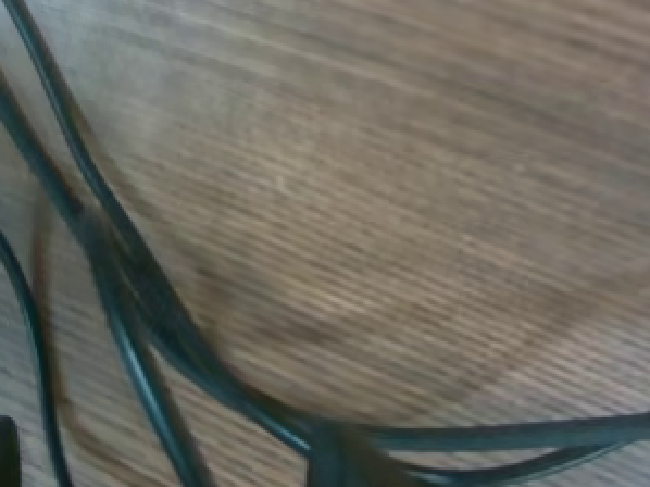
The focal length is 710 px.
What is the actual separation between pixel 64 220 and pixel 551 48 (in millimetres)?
112

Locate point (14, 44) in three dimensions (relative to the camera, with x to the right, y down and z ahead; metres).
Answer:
(-0.073, -0.047, 0.155)

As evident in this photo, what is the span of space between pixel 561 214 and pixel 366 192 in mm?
39

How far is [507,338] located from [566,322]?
1.2cm

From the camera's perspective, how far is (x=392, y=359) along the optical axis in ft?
0.53

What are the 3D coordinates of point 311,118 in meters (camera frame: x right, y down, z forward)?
(-0.003, -0.027, 0.156)

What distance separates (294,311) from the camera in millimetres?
160

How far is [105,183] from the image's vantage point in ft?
0.52

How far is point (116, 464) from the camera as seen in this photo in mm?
164

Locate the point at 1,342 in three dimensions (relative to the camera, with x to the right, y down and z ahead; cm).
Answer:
(-7.8, 2.5, 16.2)

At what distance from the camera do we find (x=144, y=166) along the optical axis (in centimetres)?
15.7

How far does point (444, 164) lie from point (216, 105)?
5.0cm

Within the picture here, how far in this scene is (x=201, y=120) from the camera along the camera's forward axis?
0.511 feet

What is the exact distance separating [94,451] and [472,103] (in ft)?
0.38

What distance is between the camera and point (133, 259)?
15.9cm

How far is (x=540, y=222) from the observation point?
0.516 ft

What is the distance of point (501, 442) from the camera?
16.2 cm

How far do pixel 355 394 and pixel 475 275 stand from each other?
0.119ft
